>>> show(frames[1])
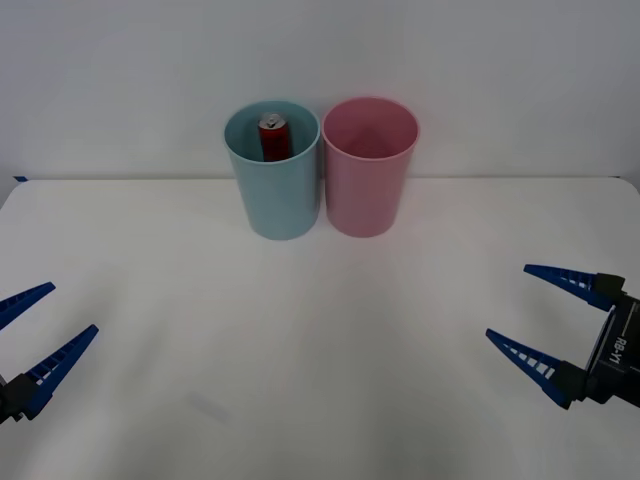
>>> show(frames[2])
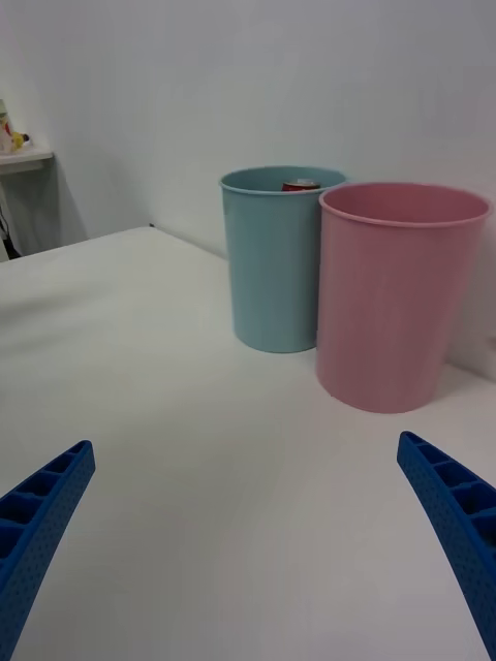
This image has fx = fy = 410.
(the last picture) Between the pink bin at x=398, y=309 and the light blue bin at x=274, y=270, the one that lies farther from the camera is the light blue bin.
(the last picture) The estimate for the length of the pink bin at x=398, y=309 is 10.3 inches.
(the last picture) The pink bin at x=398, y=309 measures 5.6 inches across.
